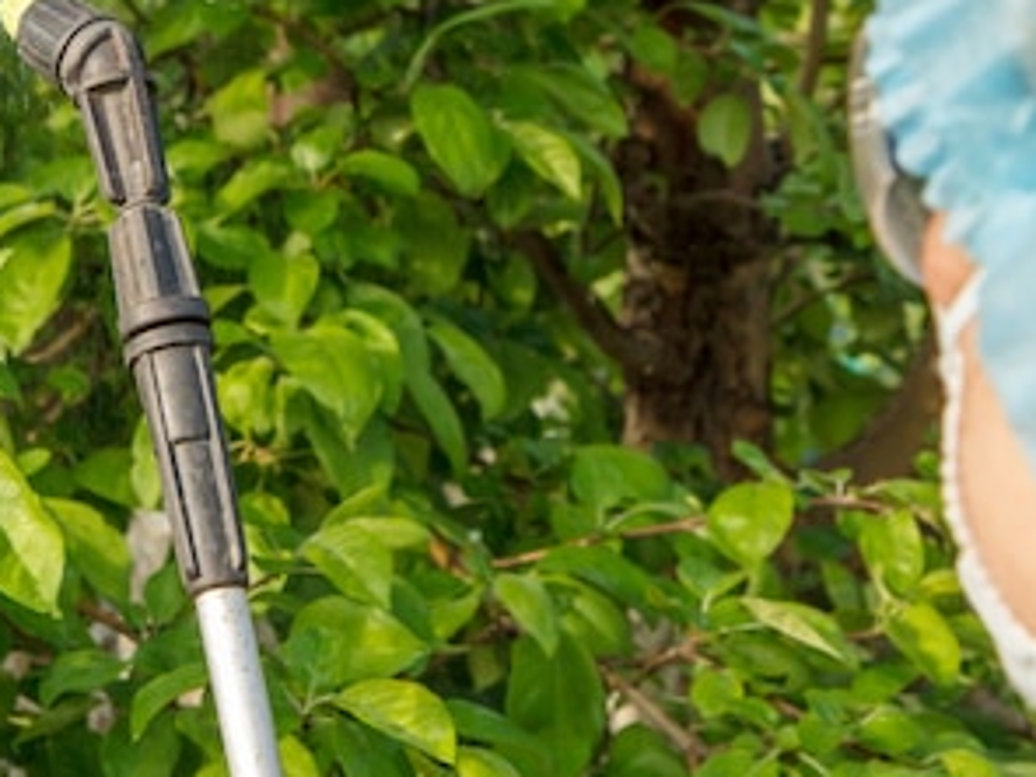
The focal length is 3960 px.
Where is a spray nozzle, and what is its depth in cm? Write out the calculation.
Pixel: (148, 267)
Edge pixels: (71, 1), (232, 582)
Size in pixels = √((232 − 71)² + (582 − 1)²) = 603 px
True size ≈ 15.2 cm
Distance = focal length × true size ÷ size in pixels = 3960 × 15.2 ÷ 603 = 99.8 cm
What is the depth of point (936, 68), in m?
0.799
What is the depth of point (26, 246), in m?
1.323
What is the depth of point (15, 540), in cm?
106.8
